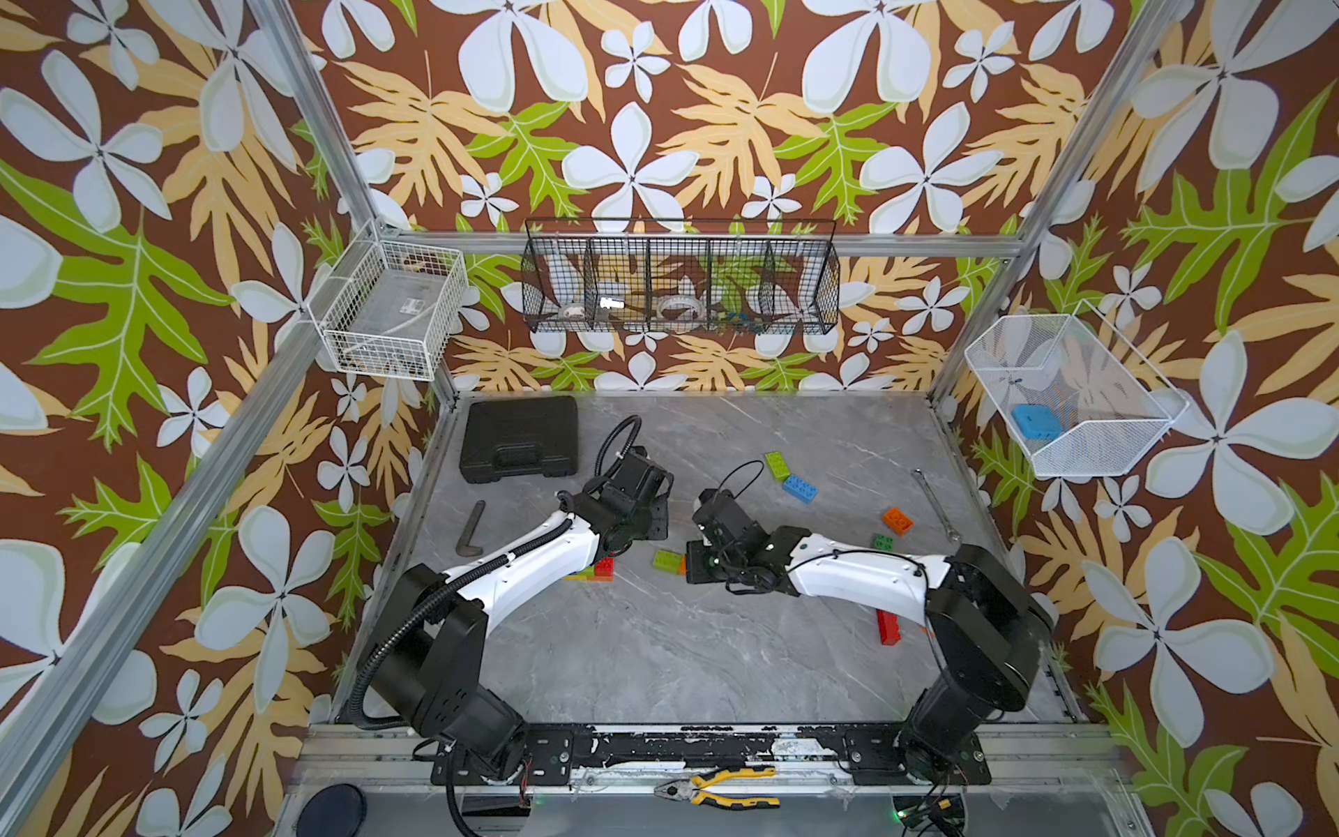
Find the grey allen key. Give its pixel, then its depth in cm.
(464, 546), 97.2 cm
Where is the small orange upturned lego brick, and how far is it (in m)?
(894, 518), 1.000 m
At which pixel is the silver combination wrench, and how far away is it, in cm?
(917, 471), 108.6 cm
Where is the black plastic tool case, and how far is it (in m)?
(496, 443), 1.059 m
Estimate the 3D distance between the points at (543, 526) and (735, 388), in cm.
78.4
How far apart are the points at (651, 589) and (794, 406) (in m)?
0.57
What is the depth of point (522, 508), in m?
1.04
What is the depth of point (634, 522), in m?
0.71
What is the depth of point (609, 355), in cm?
118.9
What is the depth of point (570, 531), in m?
0.58
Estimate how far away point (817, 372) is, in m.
1.23
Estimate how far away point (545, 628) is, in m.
0.88
